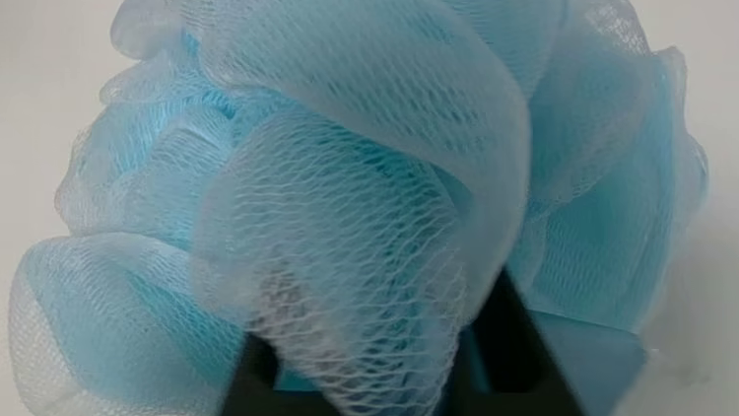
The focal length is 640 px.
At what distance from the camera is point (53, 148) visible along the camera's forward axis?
0.757ft

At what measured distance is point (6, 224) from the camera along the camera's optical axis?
0.218 m

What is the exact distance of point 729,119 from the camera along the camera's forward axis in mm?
265

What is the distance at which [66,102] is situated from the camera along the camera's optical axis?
0.239m

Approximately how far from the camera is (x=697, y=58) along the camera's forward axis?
27.5 cm

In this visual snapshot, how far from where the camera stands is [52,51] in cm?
24.7

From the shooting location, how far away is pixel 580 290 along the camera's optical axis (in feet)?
0.436

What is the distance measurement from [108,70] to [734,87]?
0.822 ft

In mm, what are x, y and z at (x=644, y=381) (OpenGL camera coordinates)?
(92, -58, -221)

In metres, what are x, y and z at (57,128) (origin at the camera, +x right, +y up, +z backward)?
(-0.118, 0.030, -0.234)

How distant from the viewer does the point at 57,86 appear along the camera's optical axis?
241 mm

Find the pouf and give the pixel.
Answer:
(363, 116)

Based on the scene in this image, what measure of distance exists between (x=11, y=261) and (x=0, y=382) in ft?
0.136
